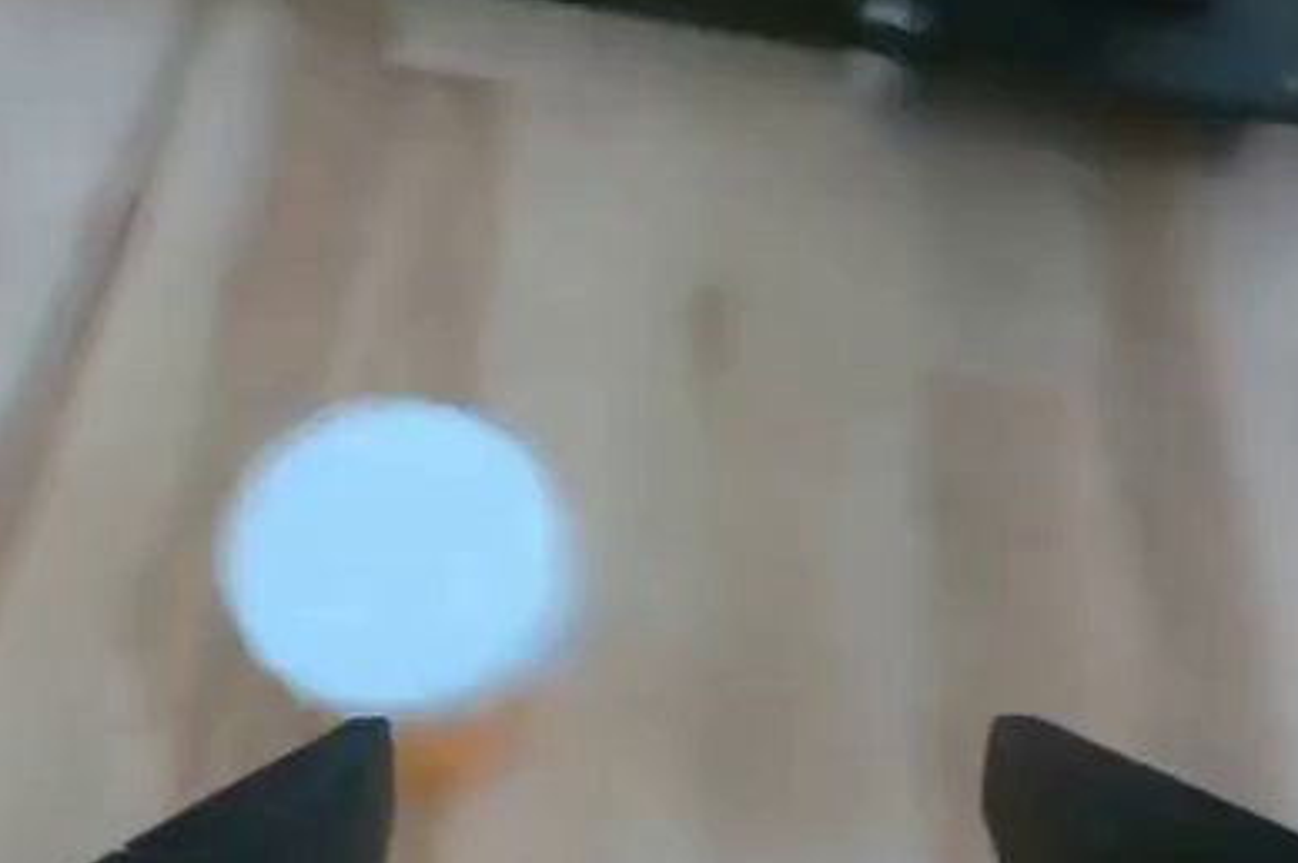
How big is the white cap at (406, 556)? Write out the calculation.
Physical size ≈ 4.7 cm
Opposite edges: (215, 556), (570, 556)
Size in the image = 570 - 215 = 355 px
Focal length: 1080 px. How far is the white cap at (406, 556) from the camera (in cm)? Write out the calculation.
Distance from the camera = focal length · physical size / size in the image = 1080 · 4.7 / 355 = 14.3 cm
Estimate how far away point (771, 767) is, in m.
0.21
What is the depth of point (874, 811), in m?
0.20
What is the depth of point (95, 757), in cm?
19.5
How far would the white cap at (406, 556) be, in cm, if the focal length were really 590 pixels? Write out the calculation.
Distance from the camera = focal length · physical size / size in the image = 590 · 4.7 / 355 = 7.8 cm
